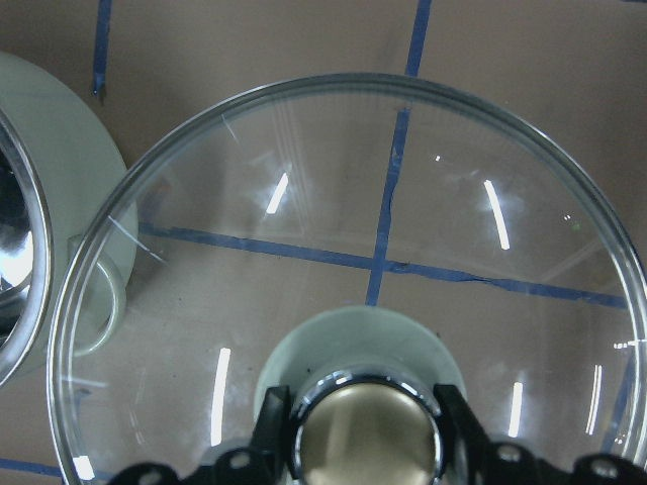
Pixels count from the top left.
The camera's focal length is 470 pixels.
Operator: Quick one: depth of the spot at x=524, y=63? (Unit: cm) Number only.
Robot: 36.4
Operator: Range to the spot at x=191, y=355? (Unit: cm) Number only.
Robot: 38.0
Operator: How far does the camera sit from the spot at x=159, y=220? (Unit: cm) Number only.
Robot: 35.5
